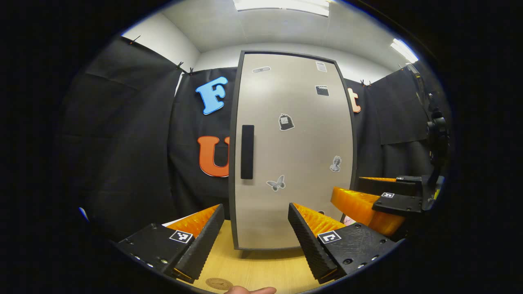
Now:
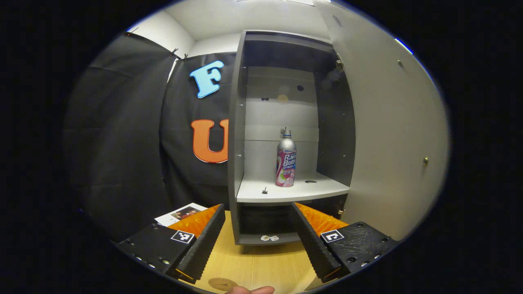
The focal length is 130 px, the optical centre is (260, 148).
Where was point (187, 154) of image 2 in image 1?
[193, 167]
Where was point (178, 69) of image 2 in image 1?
[184, 84]
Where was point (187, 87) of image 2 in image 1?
[193, 103]
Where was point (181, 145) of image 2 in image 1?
[188, 159]
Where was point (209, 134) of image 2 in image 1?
[214, 150]
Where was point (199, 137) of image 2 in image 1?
[205, 153]
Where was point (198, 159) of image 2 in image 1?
[204, 173]
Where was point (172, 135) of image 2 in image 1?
[179, 149]
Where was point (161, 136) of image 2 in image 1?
[169, 150]
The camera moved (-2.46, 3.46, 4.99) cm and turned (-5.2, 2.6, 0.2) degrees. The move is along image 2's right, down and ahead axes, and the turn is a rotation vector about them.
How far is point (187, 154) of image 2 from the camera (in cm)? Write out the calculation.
In image 1: (193, 167)
Lens distortion: too large to triangulate
Depth ~ 74.1 cm
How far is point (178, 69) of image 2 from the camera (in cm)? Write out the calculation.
In image 1: (184, 84)
Lens distortion: too large to triangulate
Depth ~ 64.7 cm
